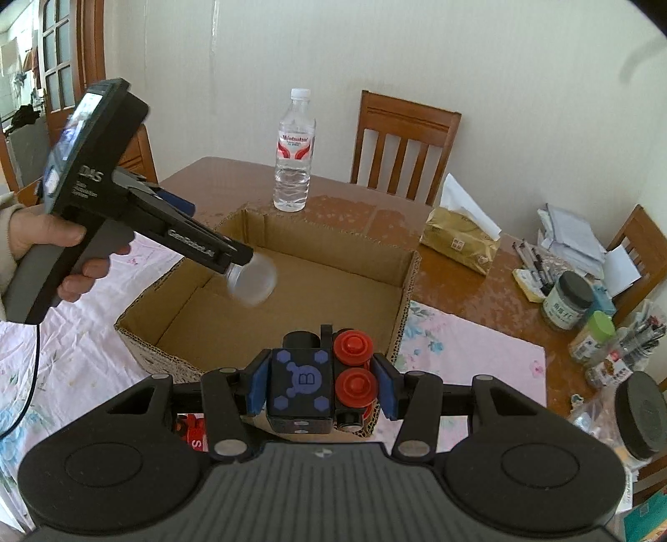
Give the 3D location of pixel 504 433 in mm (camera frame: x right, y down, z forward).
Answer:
(40, 33, 56)

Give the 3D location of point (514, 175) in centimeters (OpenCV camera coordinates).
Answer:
(77.0, -45.2, 102.9)

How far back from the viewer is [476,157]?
1052 mm

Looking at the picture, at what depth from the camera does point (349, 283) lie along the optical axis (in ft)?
1.351

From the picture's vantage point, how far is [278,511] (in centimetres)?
4.0

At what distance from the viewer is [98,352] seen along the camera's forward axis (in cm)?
29.8

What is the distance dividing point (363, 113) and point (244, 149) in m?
0.626

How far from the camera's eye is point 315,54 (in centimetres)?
98.2

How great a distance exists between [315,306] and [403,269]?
125 mm

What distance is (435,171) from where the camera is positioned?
110.7 cm

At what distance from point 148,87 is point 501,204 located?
6.278 feet

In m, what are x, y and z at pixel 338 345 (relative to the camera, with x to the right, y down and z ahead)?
(0.006, 0.024, 0.129)

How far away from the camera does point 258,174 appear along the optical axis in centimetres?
65.9

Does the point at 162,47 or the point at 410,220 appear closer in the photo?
the point at 410,220

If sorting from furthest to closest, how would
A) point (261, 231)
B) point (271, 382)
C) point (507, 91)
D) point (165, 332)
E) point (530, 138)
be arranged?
point (530, 138) → point (507, 91) → point (261, 231) → point (165, 332) → point (271, 382)

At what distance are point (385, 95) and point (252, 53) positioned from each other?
613 mm

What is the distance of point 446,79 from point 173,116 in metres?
1.360

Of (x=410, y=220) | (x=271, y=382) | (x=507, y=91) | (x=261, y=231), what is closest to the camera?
(x=271, y=382)

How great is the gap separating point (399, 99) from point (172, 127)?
120.7 cm

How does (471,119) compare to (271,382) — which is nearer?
(271,382)

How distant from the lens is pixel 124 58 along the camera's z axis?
1.157 metres

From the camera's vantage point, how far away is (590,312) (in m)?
0.350

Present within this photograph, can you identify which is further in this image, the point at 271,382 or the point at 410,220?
the point at 410,220
